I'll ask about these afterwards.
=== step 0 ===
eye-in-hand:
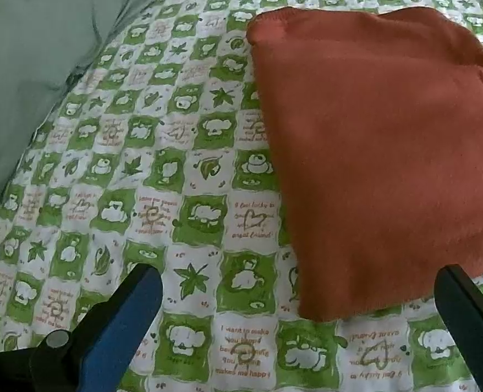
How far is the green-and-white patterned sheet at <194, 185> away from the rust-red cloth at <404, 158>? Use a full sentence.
Going straight from the green-and-white patterned sheet at <194, 185> to the rust-red cloth at <404, 158> covers 16.7 centimeters.
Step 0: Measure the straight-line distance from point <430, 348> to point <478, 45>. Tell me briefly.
The straight-line distance between point <430, 348> and point <478, 45> is 28.2 centimeters.
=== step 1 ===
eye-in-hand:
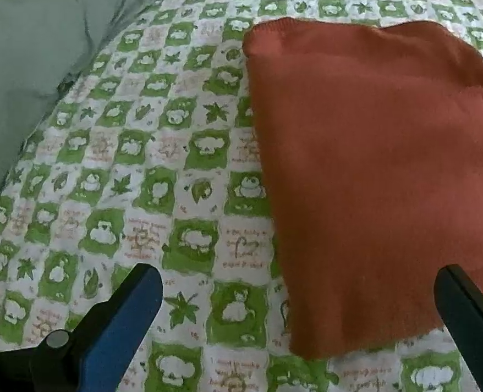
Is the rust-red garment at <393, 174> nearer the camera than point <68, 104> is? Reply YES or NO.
YES
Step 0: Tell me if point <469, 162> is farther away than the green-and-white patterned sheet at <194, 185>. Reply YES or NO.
NO
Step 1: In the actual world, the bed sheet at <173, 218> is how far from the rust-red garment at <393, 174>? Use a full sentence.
The direct distance between the bed sheet at <173, 218> and the rust-red garment at <393, 174> works out to 16.9 centimeters.
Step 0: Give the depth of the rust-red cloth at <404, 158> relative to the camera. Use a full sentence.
Looking through the camera, the rust-red cloth at <404, 158> is about 21.1 centimeters away.
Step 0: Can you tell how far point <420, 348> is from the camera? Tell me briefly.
The distance from the camera to point <420, 348> is 16.9 centimeters.
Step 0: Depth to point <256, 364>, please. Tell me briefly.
The camera is separated from point <256, 364> by 19.0 centimeters.
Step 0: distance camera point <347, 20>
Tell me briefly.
The distance between the lens and point <347, 20> is 32.6 centimeters.
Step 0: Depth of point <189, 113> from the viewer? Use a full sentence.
By my estimate, point <189, 113> is 33.6 centimeters from the camera.
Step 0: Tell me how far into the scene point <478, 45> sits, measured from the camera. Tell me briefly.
The camera's distance to point <478, 45> comes out to 24.8 centimeters.
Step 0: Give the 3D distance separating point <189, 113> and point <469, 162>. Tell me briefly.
As the crow flies, point <189, 113> to point <469, 162> is 26.1 centimeters.
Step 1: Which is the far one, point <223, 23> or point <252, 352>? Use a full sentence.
Comparing point <252, 352> and point <223, 23>, the more distant object is point <223, 23>.
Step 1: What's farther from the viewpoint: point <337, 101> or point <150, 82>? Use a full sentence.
Of point <337, 101> and point <150, 82>, the more remote from the camera is point <150, 82>.
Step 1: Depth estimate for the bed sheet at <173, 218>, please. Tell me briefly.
The depth of the bed sheet at <173, 218> is 26.9 centimeters.
